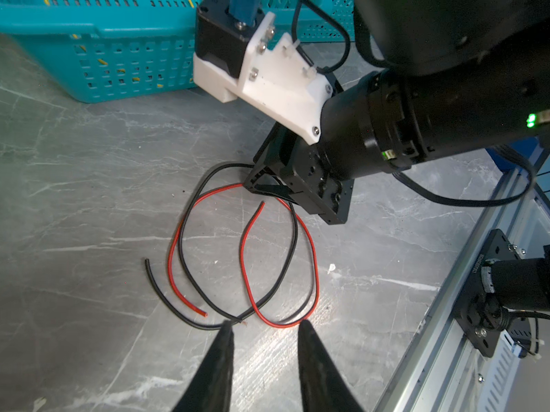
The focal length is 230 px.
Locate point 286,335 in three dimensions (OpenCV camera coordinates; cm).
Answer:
(1.0, 11.2, 21.6)

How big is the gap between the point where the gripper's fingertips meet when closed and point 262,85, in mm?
122

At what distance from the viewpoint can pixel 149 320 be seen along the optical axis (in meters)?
0.177

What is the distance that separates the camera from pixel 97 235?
0.177 m

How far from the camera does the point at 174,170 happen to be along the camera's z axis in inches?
8.47

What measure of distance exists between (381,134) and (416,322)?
249mm

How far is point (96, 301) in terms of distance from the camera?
6.56 inches

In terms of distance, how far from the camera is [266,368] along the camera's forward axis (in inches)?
7.94

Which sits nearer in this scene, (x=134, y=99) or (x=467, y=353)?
(x=134, y=99)

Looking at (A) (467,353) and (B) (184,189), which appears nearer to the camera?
(B) (184,189)

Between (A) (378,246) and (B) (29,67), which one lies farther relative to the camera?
(A) (378,246)

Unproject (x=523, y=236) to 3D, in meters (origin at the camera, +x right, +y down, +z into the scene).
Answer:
(0.456, 0.051, 0.440)

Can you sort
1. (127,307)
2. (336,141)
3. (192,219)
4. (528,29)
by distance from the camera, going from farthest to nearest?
(192,219) > (127,307) > (336,141) > (528,29)

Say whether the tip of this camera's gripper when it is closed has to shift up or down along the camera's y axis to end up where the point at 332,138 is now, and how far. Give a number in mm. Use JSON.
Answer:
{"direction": "up", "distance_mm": 91}

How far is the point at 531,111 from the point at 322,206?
10.9 centimetres

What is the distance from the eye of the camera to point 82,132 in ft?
0.631

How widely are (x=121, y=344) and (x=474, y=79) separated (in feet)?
0.841

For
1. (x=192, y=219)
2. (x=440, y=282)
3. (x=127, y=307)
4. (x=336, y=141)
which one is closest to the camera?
(x=336, y=141)

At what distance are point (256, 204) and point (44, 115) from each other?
0.193 meters

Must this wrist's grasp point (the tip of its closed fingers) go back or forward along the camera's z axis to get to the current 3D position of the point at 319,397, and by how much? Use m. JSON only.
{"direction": "back", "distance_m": 0.032}

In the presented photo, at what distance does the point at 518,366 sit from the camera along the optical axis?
0.335 meters

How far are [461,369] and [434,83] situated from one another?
33.7 centimetres

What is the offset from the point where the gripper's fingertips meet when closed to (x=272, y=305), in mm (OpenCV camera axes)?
(0, 38, 122)

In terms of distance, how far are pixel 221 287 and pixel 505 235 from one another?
0.501 m

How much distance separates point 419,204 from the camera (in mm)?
346

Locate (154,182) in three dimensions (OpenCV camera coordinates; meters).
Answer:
(-0.109, -0.020, 0.205)

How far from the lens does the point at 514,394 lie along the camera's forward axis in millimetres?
315
